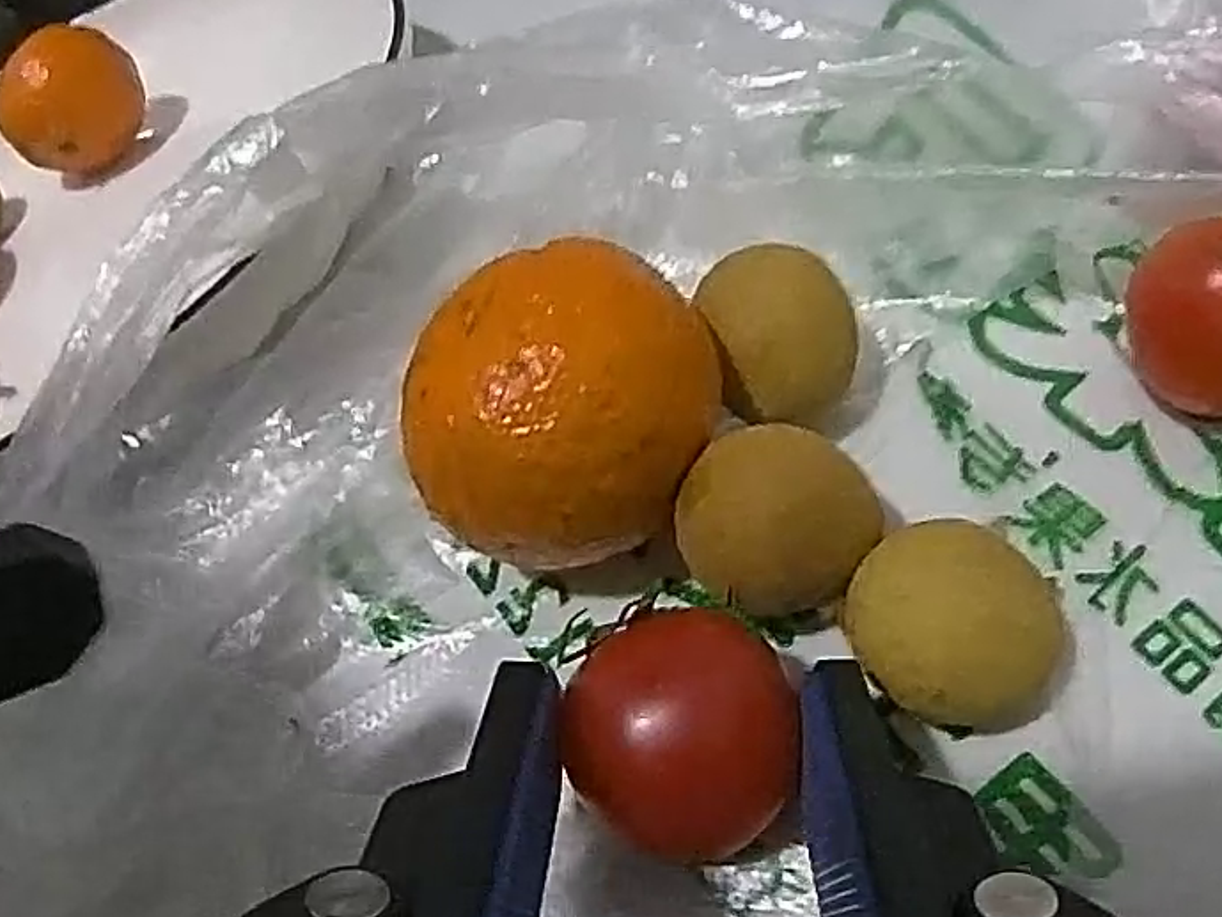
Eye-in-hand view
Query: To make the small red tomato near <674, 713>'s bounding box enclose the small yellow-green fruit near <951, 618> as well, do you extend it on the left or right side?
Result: right
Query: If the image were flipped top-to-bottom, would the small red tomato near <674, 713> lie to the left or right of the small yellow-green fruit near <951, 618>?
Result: left
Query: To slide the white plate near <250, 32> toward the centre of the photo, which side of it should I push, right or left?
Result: left
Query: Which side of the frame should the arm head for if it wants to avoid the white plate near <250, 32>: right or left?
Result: right
